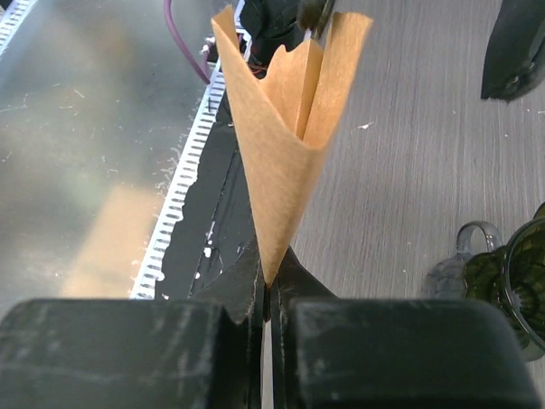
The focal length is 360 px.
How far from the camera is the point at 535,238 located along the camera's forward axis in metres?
0.266

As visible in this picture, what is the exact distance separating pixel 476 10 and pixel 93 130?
608 millimetres

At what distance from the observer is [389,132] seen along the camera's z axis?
47.4 centimetres

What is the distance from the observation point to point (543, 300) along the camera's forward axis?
29.2 centimetres

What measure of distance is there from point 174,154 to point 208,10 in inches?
10.34

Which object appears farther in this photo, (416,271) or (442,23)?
(442,23)

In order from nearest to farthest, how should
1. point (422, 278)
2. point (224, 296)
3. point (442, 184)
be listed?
point (224, 296) → point (422, 278) → point (442, 184)

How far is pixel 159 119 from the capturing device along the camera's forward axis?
19.39 inches

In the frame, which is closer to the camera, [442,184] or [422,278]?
[422,278]

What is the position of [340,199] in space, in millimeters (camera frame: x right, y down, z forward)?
(85, -6, 442)

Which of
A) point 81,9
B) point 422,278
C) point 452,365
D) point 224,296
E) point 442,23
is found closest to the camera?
point 452,365

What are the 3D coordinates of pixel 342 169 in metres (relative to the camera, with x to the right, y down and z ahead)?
(0.090, -0.045, 0.457)

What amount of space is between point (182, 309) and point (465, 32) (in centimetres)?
64.1

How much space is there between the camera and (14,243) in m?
0.438

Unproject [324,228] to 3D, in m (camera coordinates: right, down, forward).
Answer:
(0.062, 0.029, 0.430)

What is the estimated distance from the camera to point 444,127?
1.553 ft

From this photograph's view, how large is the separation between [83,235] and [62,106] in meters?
0.206

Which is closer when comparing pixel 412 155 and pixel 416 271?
pixel 416 271

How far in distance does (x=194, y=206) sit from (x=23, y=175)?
0.793 feet

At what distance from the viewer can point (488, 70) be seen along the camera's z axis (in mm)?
112

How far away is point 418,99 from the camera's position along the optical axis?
490 mm

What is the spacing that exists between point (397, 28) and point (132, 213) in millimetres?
474

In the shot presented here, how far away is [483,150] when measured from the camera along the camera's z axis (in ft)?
1.505
